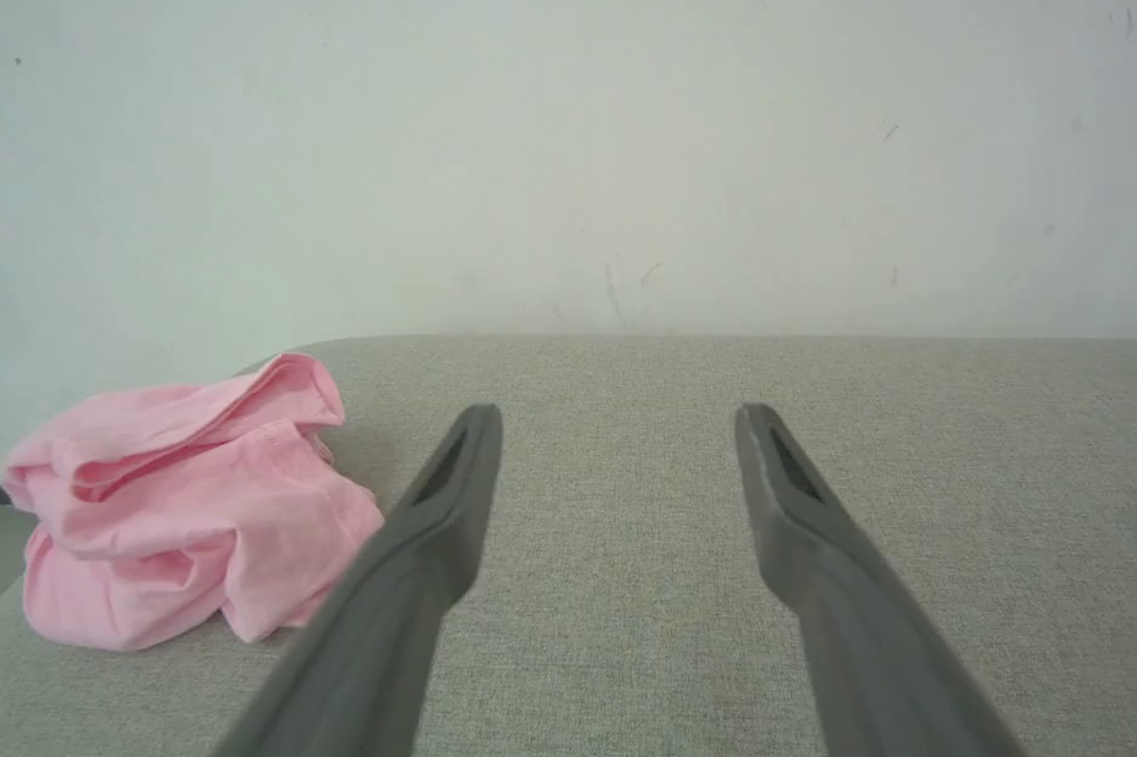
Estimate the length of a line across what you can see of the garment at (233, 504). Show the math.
Real size: about 14.8 cm
Edge pixels: (26, 550), (348, 480)
Size in pixels = sqrt((348 - 26)^2 + (550 - 480)^2) = 330 px
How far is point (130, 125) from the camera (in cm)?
54.7
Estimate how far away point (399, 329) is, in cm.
64.8
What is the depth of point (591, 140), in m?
0.526
